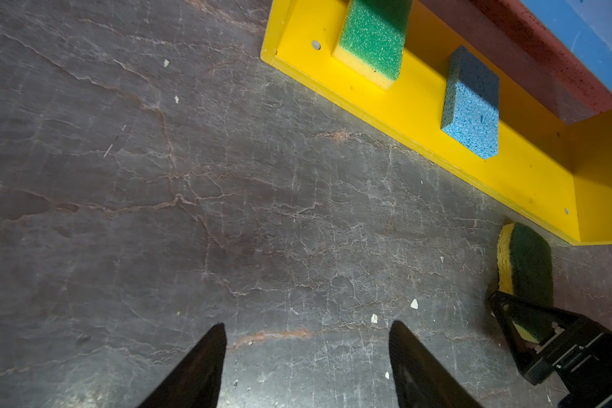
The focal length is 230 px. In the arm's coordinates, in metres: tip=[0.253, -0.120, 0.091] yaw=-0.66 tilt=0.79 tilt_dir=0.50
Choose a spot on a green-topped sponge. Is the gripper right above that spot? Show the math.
Green-topped sponge: pixel (372, 31)
Going straight down, the gripper lands at: (262, 305)
Gap right in the picture ≈ 0.091 m
Gap up in the picture ≈ 0.235 m
Picture right, in the arm's axes = (cos(yaw), sin(yaw)) = (cos(-0.66), sin(-0.66)) = (0.790, -0.613)
Picture up, in the arm's axes = (-sin(yaw), cos(yaw)) = (0.613, 0.790)
Move = gap right × picture right + gap up × picture up = 0.091 × (0.790, -0.613) + 0.235 × (0.613, 0.790) = (0.216, 0.130) m
Target = tip + move = (0.253, -0.120) + (0.216, 0.130) = (0.469, 0.010) m
Length of the move = √(0.216² + 0.130²) = 0.252 m
Lined up (within 0.02 m)? 0.252 ≥ 0.02, so no
